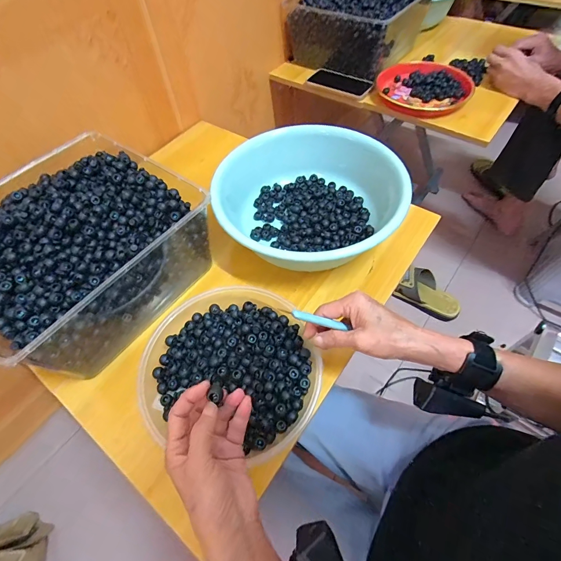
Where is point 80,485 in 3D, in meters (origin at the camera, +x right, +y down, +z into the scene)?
(-0.544, 0.557, 0.894)

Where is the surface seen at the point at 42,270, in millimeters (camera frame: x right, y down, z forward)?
(-305, -13, 415)

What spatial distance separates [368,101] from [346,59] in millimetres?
158

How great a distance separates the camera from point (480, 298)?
3.459 feet

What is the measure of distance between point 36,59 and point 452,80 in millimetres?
840

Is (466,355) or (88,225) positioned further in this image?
(88,225)

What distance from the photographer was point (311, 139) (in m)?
0.60

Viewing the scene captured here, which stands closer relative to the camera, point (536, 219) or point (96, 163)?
point (96, 163)

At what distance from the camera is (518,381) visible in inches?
13.06

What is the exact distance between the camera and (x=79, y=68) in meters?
0.55

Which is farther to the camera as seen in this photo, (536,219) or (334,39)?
(536,219)

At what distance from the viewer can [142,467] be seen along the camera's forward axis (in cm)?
39.2

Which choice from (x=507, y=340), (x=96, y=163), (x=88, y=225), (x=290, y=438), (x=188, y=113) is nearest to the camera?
(x=290, y=438)

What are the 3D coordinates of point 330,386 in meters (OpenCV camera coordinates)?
(0.063, 0.135, 0.428)

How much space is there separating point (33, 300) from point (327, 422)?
41.6cm

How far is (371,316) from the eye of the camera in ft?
1.16

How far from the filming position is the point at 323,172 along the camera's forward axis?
627 mm

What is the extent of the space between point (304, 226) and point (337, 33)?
0.54m

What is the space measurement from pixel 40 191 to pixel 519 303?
1216 millimetres

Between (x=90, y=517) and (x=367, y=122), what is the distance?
1.36 meters

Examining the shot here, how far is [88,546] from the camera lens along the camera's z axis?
80.4 cm

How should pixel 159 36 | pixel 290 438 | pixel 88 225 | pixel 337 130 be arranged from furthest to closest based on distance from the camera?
pixel 159 36, pixel 337 130, pixel 88 225, pixel 290 438

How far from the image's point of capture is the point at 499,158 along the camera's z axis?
120.2 centimetres
